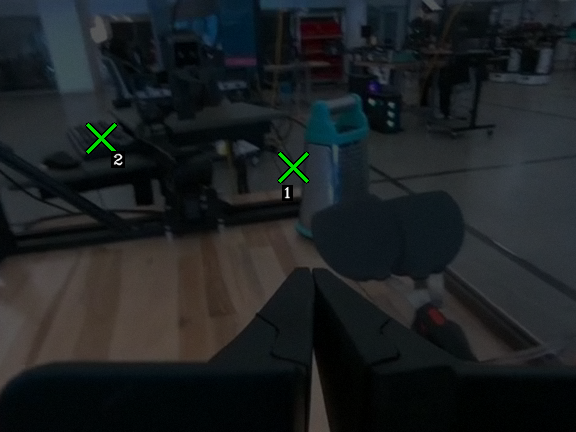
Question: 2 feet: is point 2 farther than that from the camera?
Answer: yes

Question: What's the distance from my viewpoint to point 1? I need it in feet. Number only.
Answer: 12.2

